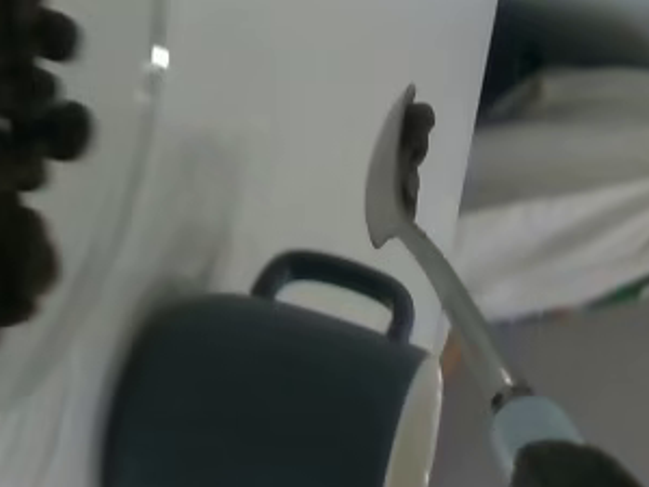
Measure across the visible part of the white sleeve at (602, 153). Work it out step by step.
True size ≈ 20.7 cm
Edge pixels: (583, 71), (634, 289)
Apparent size = √((634 - 583)² + (289 - 71)²) = 224 px
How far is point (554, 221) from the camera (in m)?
1.105
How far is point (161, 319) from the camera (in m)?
0.432
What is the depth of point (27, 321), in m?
0.183
